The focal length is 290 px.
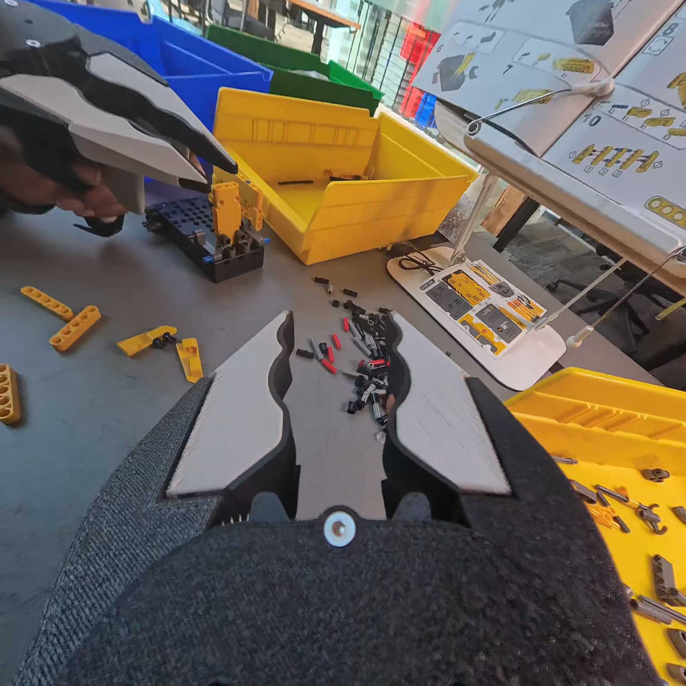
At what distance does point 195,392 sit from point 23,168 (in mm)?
238

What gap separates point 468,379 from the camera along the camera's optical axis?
9.3 centimetres

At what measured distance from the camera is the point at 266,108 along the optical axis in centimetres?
36.7

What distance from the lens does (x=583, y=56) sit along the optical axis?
8.60 inches

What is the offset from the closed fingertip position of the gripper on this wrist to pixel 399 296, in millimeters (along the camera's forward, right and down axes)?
(199, 69, -43)

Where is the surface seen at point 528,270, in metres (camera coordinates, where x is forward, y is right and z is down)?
(2.201, 1.417, -0.556)

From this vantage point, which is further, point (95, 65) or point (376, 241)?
point (376, 241)

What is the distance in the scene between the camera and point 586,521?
2.23 inches

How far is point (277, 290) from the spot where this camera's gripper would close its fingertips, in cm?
16.5

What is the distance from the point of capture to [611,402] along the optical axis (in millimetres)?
203

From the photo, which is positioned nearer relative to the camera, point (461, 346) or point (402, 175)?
point (461, 346)

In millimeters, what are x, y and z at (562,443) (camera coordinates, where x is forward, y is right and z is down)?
(243, 186, 85)

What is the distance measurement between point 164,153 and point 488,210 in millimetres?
2773

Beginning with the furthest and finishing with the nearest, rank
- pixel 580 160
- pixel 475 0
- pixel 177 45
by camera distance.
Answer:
1. pixel 177 45
2. pixel 475 0
3. pixel 580 160

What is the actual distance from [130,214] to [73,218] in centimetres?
4.8

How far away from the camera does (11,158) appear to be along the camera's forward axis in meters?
0.187

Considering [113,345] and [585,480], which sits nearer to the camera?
[113,345]

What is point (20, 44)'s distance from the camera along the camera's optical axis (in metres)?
0.152

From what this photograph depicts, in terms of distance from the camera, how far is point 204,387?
8.8 centimetres

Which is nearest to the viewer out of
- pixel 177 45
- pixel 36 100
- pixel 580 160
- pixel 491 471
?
pixel 491 471

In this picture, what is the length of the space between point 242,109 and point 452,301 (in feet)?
1.145

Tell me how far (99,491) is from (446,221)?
0.539 m

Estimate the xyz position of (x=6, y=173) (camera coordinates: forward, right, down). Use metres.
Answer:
(0.194, -0.227, -0.114)

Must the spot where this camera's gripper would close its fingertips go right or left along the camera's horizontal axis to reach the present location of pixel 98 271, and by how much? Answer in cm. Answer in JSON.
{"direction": "left", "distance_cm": 21.2}

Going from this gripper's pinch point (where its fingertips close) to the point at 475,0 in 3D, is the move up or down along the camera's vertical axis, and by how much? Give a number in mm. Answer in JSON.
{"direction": "up", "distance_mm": 315}

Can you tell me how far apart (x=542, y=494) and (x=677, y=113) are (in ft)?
0.994

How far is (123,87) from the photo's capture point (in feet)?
0.544
